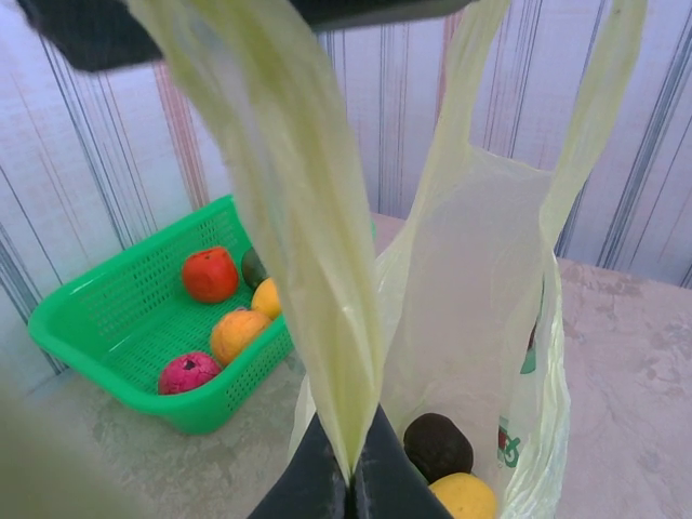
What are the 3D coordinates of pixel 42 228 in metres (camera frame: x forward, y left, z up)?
(0.470, 0.337, 0.032)

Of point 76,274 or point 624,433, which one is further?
point 76,274

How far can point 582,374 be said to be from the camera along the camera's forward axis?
0.470m

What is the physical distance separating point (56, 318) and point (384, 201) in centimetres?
59.3

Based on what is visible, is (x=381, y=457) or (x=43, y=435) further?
(x=43, y=435)

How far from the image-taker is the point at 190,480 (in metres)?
0.387

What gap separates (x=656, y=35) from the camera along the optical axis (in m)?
0.525

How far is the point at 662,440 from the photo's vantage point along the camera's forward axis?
0.402 metres

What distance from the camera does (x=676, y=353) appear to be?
0.491m

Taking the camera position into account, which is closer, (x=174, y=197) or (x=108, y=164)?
(x=108, y=164)

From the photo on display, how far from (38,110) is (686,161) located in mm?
802

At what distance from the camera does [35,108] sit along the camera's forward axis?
43.5 centimetres

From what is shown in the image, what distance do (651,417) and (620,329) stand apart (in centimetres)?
13.3

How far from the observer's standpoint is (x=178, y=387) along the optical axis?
40.0 centimetres

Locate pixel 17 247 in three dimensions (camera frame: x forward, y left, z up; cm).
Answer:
(45.3, 35.2, 1.1)

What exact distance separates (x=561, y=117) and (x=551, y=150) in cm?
5.2

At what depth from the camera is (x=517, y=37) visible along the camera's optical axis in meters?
0.602

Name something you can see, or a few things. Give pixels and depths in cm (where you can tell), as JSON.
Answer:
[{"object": "dark round fruit", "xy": [437, 444]}, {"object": "pink-red fruit", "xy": [188, 373], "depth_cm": 40.9}, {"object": "yellow fruit", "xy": [467, 497]}, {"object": "red-orange fruit", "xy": [209, 274], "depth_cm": 55.7}, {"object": "plastic bag", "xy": [488, 281]}, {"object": "orange fruit", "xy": [240, 333], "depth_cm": 44.9}]
